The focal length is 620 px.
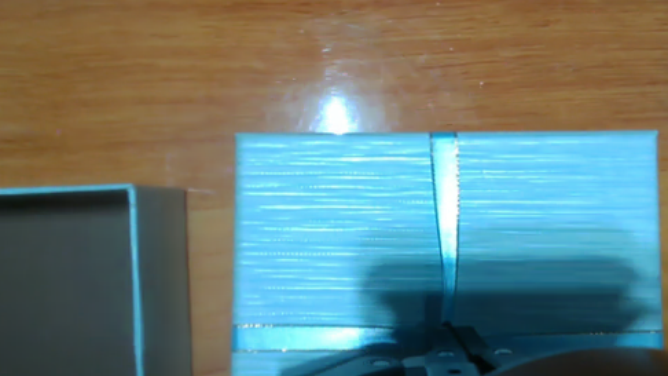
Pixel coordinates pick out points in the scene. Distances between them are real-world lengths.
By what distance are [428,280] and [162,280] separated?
0.16m

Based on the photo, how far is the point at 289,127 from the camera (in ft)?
1.08

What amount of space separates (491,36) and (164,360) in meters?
0.23

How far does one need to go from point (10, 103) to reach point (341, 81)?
0.578ft

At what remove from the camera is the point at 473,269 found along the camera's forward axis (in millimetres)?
164

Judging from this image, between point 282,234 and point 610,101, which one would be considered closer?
point 282,234

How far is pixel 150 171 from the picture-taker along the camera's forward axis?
1.089 feet

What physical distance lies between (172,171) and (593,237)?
230 mm

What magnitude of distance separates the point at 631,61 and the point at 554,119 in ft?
0.16

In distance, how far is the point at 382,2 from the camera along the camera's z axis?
33.0cm

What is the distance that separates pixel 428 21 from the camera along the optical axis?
329mm

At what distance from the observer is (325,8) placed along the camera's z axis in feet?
1.09

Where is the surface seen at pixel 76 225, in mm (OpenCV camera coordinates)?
(-136, 20, 331)

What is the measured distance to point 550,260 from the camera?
0.16 m

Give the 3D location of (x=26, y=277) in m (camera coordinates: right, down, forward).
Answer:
(-0.161, 0.047, 0.331)

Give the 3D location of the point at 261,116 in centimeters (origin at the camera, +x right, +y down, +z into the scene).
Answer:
(-3.8, -3.8, 33.1)

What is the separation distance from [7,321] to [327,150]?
24.8 cm

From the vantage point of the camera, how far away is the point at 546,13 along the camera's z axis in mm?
327

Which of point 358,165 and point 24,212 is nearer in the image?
point 358,165

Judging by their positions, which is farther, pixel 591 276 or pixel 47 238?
pixel 47 238

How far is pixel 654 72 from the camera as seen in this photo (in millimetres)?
324
